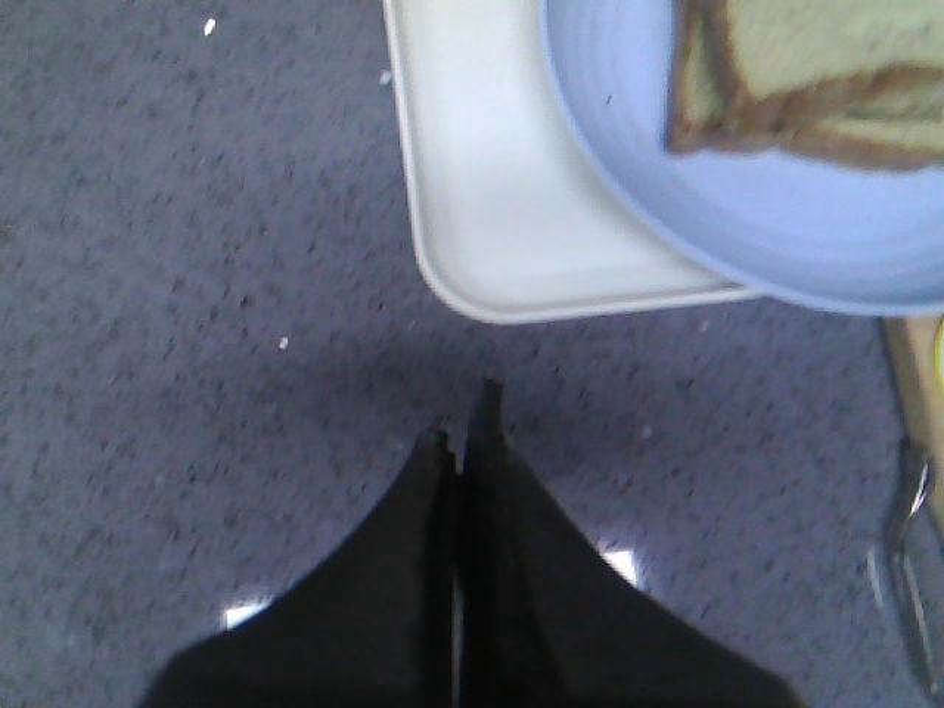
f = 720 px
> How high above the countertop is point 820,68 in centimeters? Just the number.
4
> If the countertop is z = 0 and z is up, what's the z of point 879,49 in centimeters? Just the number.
5
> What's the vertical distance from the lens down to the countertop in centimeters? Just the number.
28
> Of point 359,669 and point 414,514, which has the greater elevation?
point 359,669
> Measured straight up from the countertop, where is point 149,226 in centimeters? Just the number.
0
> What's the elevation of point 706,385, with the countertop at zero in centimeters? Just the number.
0
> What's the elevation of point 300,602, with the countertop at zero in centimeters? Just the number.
20
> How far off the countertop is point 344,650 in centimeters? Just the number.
21
